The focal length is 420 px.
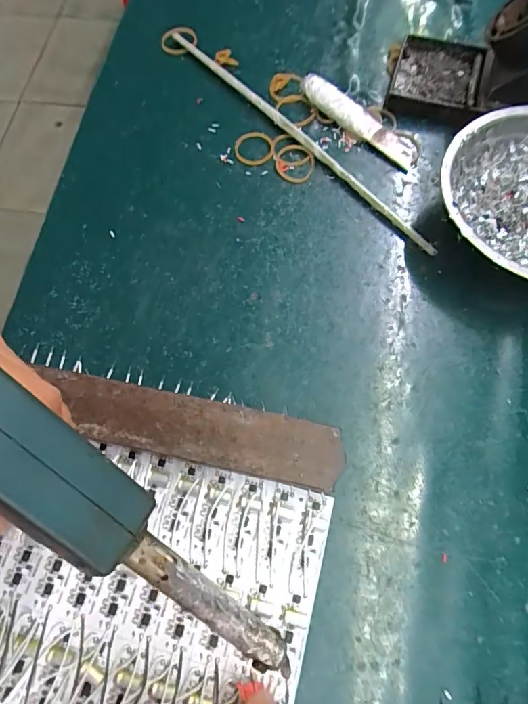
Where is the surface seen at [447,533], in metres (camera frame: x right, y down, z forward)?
(0.098, 0.097, 0.227)

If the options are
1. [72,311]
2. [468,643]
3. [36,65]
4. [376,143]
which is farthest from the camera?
[36,65]

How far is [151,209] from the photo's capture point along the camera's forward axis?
301 mm

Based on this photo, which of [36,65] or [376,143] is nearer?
[376,143]

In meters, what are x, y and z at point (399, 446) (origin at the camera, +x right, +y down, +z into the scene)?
(0.077, 0.054, 0.242)

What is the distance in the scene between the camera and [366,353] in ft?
0.856

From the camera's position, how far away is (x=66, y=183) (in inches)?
12.35

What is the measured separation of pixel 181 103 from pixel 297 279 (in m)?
0.178

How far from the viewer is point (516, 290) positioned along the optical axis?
10.46 inches

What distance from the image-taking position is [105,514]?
127mm

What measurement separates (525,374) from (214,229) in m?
0.217

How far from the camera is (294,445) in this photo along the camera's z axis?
0.748 feet

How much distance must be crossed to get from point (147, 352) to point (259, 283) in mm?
84

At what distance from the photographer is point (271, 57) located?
1.109 feet

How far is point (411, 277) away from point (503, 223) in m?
0.069

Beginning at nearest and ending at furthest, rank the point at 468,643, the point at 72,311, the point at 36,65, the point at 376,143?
1. the point at 468,643
2. the point at 72,311
3. the point at 376,143
4. the point at 36,65

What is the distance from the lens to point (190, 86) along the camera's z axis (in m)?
0.331

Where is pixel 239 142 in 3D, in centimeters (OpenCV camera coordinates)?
(-1.8, -15.6, 31.6)

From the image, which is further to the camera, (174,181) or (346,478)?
(174,181)

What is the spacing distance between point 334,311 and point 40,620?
9.21 inches

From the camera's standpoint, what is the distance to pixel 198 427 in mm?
234

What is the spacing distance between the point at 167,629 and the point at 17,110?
1517mm

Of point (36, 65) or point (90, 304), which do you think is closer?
point (90, 304)
